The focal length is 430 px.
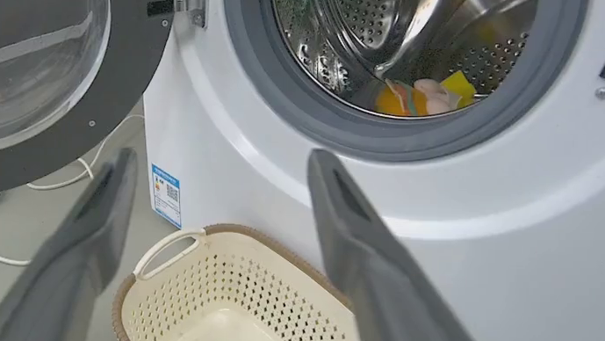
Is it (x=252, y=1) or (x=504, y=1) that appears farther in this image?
(x=504, y=1)

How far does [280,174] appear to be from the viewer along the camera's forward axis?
56.3 centimetres

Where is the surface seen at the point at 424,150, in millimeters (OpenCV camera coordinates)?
(116, -20, 452)

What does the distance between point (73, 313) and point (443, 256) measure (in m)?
0.446

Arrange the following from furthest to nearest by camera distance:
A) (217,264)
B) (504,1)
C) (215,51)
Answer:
1. (504,1)
2. (217,264)
3. (215,51)

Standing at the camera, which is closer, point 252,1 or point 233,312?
point 252,1

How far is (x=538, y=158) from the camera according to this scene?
40.1cm

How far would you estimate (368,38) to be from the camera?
0.824 m

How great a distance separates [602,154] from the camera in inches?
14.68

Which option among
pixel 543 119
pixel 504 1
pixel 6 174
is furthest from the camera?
pixel 504 1

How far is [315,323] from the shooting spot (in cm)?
59.3

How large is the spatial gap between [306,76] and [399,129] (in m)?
0.147

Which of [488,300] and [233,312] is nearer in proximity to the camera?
[488,300]

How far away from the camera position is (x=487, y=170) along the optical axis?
429 mm

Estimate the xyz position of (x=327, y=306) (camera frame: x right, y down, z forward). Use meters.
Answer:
(0.029, 0.168, 0.566)

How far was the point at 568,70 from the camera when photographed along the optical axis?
36.0 centimetres

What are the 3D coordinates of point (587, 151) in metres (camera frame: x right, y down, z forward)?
(0.218, -0.016, 0.379)

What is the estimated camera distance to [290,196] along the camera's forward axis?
1.816 ft

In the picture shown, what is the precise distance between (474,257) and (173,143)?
0.422 m

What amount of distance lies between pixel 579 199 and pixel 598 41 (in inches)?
4.77

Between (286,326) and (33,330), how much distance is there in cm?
60.3

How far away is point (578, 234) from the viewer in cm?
39.5

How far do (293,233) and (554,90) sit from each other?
12.92 inches
